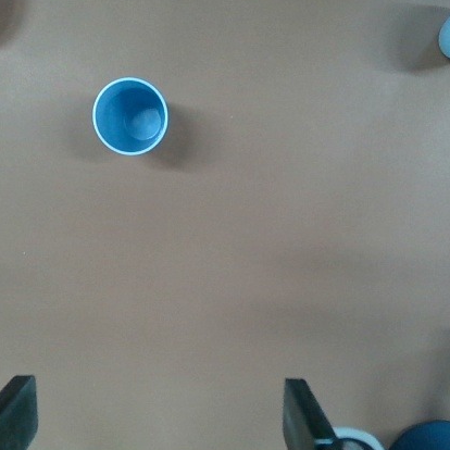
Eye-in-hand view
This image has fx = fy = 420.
Do you know how far the fingertips are from the blue cup at (x=129, y=109)?
Options: 1655 millimeters | 432 millimeters | 846 millimeters | 221 millimeters
=> 432 millimeters
